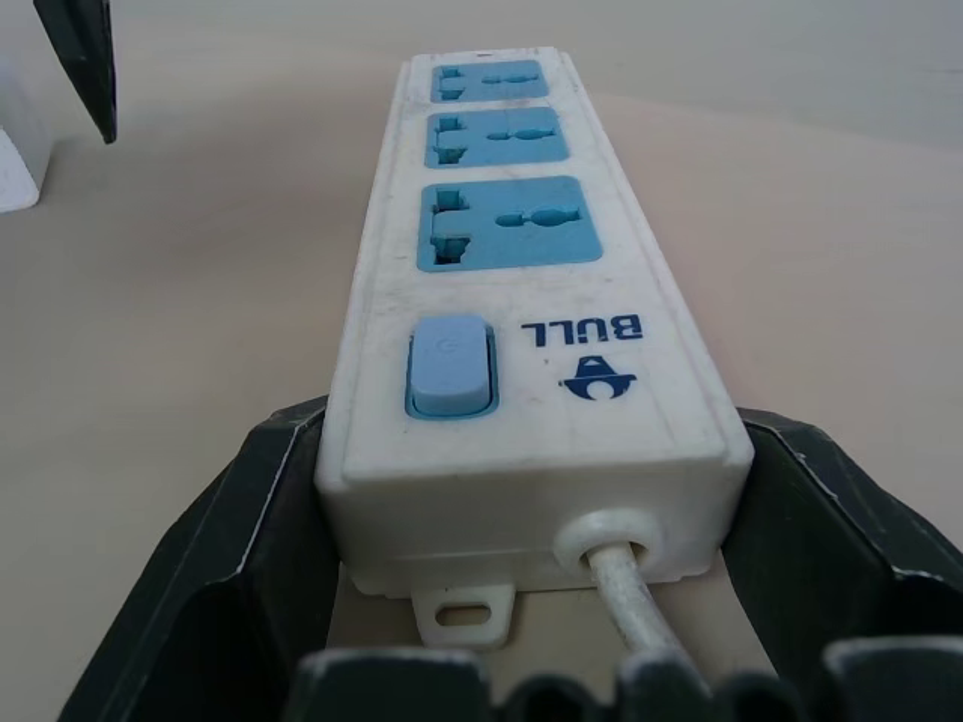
Measured in real life, the longer item of the white charger at [533, 427] and the small blue switch at [449, 375] is the white charger.
the location of the small blue switch at [449, 375] relative to the white charger at [533, 427], in camera left/right, up/down, forward/back: 0.4 in left, 0.3 in up and 0.1 in forward
